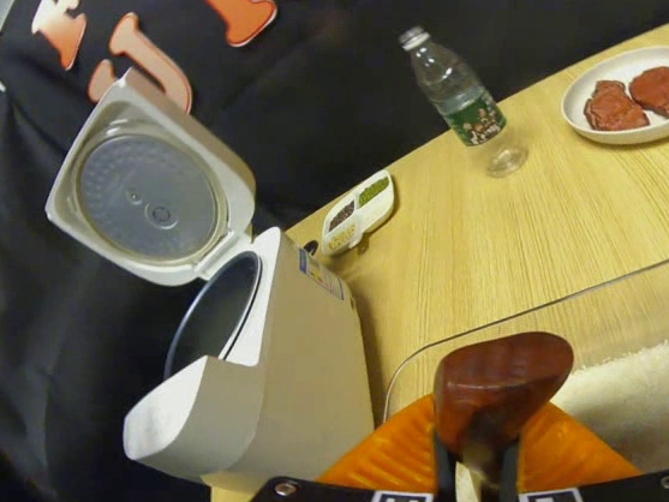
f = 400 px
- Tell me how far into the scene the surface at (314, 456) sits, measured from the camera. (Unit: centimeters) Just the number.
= 23.7
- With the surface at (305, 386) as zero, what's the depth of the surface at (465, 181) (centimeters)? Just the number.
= 21.7
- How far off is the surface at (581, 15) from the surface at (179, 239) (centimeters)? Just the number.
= 71.2
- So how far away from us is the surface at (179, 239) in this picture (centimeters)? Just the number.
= 47.6
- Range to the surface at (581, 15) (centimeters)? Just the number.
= 40.9
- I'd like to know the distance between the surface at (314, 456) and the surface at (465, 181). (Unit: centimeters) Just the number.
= 42.4
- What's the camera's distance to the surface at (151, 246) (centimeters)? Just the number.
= 48.3
